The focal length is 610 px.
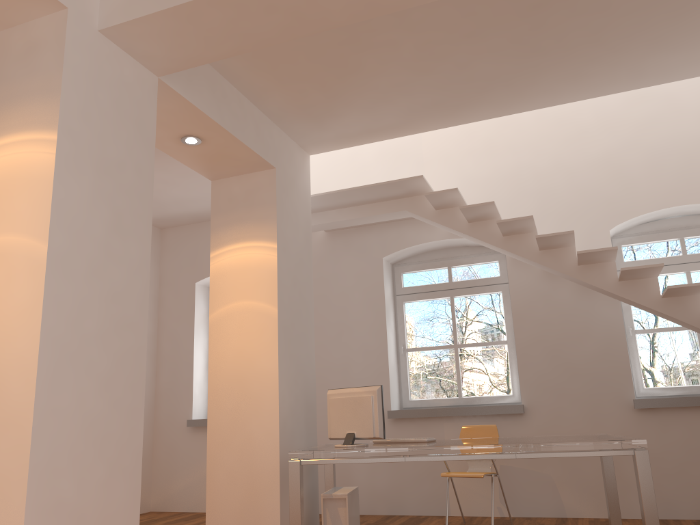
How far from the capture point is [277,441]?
452 cm

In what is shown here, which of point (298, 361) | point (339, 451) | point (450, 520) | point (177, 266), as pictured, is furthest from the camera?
point (177, 266)

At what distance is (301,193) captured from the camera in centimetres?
550

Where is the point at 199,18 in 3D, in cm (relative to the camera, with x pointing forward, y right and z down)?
(315, -78, -127)

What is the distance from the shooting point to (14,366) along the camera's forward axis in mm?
2641

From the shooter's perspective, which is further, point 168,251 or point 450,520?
point 168,251

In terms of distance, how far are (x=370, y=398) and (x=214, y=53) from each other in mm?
2518

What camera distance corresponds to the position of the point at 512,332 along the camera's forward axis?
6274 millimetres

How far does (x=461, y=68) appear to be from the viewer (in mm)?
4434

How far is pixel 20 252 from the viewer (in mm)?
2777

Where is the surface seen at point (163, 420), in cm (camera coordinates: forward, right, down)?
(716, -220, 186)

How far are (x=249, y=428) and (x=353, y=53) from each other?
2.86 meters

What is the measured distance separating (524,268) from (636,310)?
2.39 m

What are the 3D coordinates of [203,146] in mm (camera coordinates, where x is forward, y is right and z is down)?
(4610, -1115, -881)

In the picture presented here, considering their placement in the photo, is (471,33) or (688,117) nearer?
(471,33)

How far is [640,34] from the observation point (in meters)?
4.12

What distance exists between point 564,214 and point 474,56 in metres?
2.35

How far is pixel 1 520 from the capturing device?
2482 mm

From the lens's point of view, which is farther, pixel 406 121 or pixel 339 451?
pixel 406 121

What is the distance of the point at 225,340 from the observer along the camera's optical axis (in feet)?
16.0

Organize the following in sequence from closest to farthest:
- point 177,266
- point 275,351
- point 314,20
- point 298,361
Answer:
1. point 314,20
2. point 275,351
3. point 298,361
4. point 177,266

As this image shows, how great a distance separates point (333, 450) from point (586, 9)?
128 inches

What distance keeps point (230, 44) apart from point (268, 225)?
183 cm
